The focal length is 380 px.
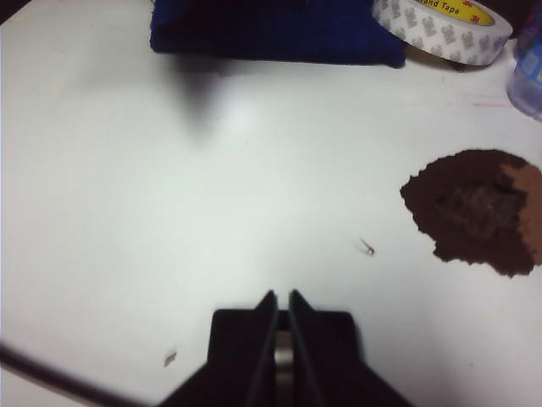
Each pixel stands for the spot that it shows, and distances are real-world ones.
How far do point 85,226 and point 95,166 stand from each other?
4.1cm

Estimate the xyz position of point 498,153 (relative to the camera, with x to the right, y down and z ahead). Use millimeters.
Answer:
(134, -29, 233)

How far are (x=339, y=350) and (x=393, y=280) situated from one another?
11.0cm

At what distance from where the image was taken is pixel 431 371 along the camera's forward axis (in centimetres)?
14.6

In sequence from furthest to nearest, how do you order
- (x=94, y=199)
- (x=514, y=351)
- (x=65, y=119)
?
(x=65, y=119), (x=94, y=199), (x=514, y=351)

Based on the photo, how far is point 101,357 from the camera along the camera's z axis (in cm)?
14.2

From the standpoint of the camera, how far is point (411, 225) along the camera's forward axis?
19.0 cm

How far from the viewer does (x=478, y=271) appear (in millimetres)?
176

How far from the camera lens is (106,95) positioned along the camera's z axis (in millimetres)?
248

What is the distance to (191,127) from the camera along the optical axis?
0.231 m

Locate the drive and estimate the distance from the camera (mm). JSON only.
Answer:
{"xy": [283, 367], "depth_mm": 85}

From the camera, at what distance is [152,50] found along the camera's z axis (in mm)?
289

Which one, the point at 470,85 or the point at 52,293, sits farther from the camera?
the point at 470,85

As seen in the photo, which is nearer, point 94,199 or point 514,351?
point 514,351

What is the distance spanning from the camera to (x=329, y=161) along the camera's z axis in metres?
0.217

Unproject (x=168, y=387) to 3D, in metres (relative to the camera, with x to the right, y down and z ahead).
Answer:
(-0.038, 0.066, 0.137)

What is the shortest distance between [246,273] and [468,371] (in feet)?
0.309

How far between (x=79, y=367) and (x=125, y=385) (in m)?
0.019
